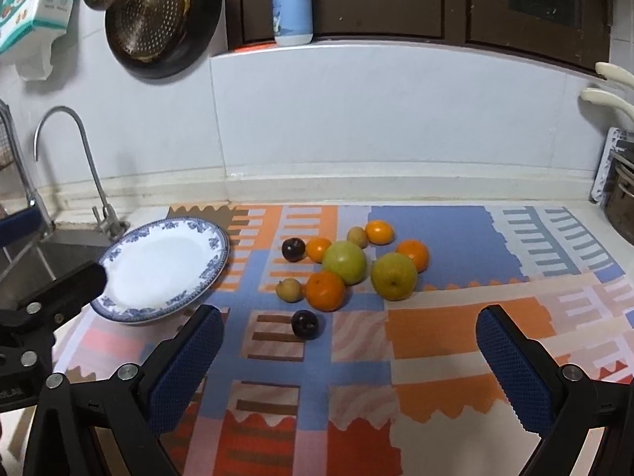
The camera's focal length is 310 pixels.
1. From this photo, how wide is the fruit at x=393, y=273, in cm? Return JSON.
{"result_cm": 4.7}
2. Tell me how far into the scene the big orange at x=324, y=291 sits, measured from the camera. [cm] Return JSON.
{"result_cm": 29.3}
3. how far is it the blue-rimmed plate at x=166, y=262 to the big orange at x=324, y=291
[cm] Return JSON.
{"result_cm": 23.6}
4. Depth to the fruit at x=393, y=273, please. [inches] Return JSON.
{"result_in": 11.8}
